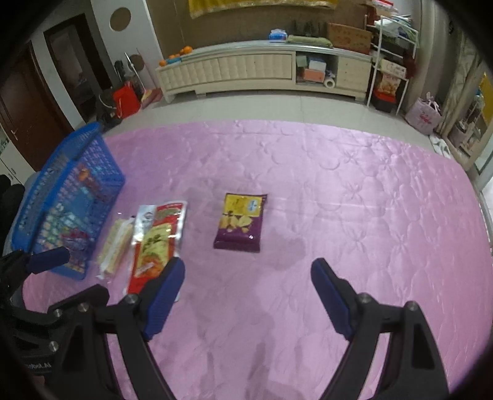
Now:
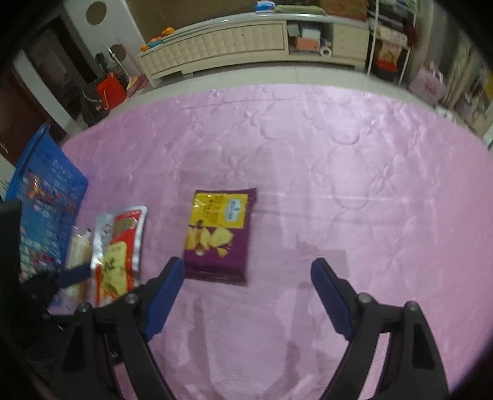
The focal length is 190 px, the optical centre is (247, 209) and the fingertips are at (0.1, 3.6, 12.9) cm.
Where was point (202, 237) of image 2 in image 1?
[232, 221]
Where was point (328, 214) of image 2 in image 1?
[313, 211]
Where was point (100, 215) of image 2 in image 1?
[141, 205]
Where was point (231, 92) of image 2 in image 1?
[250, 124]
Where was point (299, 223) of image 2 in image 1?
[295, 216]
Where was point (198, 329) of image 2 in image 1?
[223, 284]
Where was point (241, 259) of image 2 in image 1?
[257, 235]
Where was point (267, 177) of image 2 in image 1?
[274, 188]
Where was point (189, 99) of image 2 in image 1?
[217, 125]
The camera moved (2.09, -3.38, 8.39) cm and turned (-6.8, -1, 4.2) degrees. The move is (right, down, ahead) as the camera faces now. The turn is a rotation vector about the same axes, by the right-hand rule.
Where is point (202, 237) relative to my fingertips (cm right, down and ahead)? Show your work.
Match in image 1: (232, 221)
Lens distortion: small
Without the rotation = (232, 221) rotated by (6.8, 1, -4.2) degrees = (235, 199)
Disparity in y = 199 - 237 = -38 px
Pixels from centre = 199 - 209 = -10 px
Depth = (focal length · move down - pixels from centre · move ahead) / disparity = (190 · (-3.38) - (-10) · 8.39) / (-38) = (-642.2 - (-83.9)) / (-38) = -558.3 / (-38) = 14.7 cm
Right of the camera = (x - centre x) · depth / focal length = (202 - 247) · 14.7 / 190 = -3.5 cm
Down from the camera = (y - centre y) · depth / focal length = (237 - 209) · 14.7 / 190 = 2.2 cm
Offset = (right, down, depth) - fingertips = (-3.5, 2.2, 14.7) - (0.1, 3.6, 12.9) = (-3.6, -1.4, 1.8) cm
Between the fingers? no
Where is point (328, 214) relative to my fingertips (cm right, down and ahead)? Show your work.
Match in image 1: (313, 211)
Lens distortion: small
Without the rotation = (313, 211) rotated by (6.8, 1, -4.2) degrees = (316, 183)
Disparity in y = 183 - 214 = -31 px
Pixels from centre = 183 - 209 = -26 px
Depth = (focal length · move down - pixels from centre · move ahead) / disparity = (190 · (-3.38) - (-26) · 8.39) / (-31) = (-642.2 - (-218.14)) / (-31) = -424.06 / (-31) = 13.7 cm
Right of the camera ≈ 6.2 cm
Down from the camera ≈ 0.4 cm
Offset = (right, down, depth) - fingertips = (6.2, 0.4, 13.7) - (0.1, 3.6, 12.9) = (6.1, -3.2, 0.8) cm
Between the fingers? no
